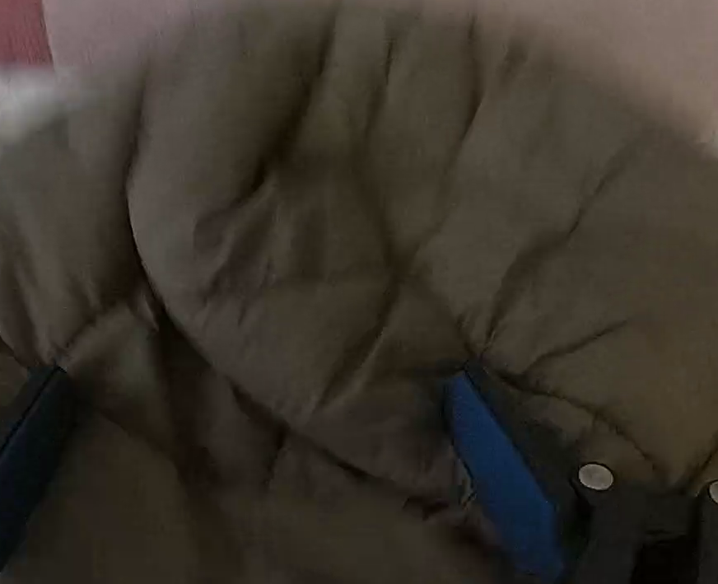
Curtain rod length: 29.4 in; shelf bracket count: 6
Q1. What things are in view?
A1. A crumpled brownish-olive fabric item, blue and black gripper fingers, and a blurry pinkish surface behind.

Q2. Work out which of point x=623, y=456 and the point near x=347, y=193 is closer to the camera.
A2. Between point x=623, y=456 and the point near x=347, y=193, the one more in the foreground is point x=623, y=456.

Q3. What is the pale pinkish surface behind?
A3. The crumpled brownish fabric

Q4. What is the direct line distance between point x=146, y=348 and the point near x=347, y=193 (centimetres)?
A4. A straight line from point x=146, y=348 to the point near x=347, y=193 would be 6.4 cm long.

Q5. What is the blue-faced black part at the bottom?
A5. It is one of the gripper's fingers.

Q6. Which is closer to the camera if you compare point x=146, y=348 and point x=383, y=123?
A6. From the camera's viewpoint, the closer of point x=146, y=348 and point x=383, y=123 is point x=146, y=348.

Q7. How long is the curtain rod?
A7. 29.4 in

